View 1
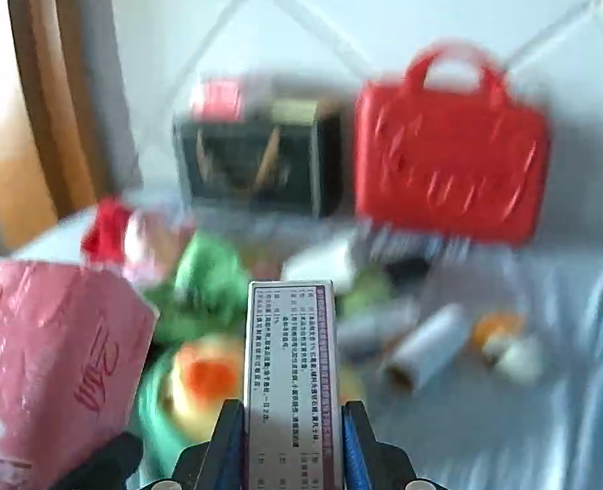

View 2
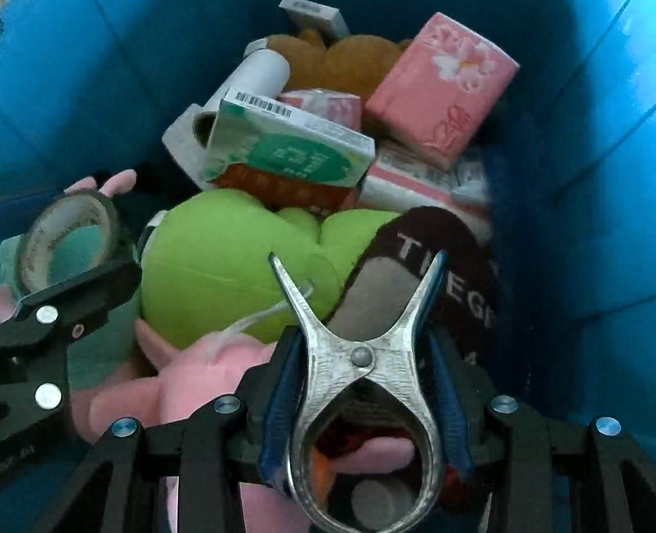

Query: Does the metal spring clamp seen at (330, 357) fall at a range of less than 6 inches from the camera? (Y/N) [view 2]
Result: Y
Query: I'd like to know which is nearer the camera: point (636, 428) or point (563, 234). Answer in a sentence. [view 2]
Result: That would be point (636, 428).
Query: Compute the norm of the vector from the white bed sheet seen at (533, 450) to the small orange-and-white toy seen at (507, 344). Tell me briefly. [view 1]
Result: Best guess: 4.5 inches.
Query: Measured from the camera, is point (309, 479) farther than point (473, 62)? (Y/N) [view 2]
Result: N
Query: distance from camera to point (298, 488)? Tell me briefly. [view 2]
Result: Around 3.5 inches.
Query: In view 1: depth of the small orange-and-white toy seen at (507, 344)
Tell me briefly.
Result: Roughly 14.4 inches from the viewpoint.
